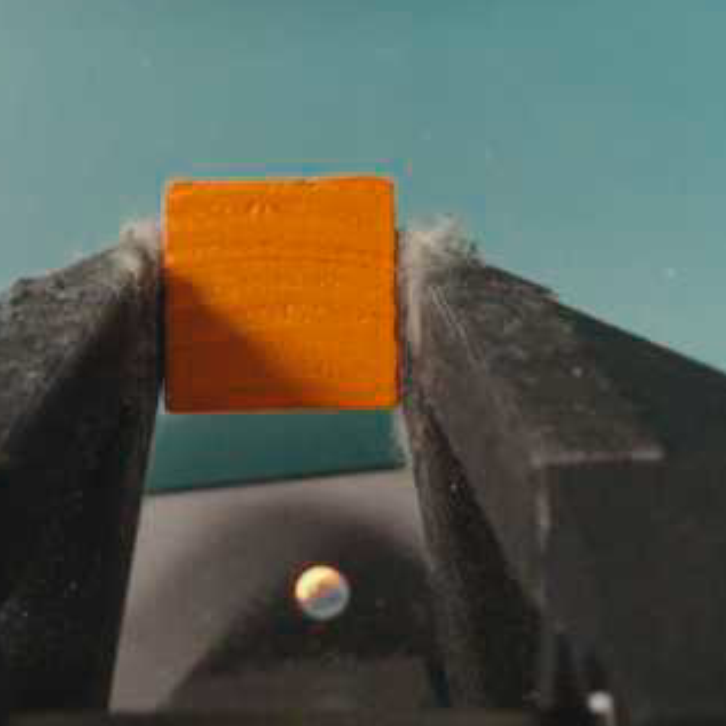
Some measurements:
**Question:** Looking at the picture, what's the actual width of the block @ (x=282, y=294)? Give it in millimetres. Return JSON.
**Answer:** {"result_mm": 22}

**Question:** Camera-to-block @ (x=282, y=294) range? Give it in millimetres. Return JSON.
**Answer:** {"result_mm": 139}

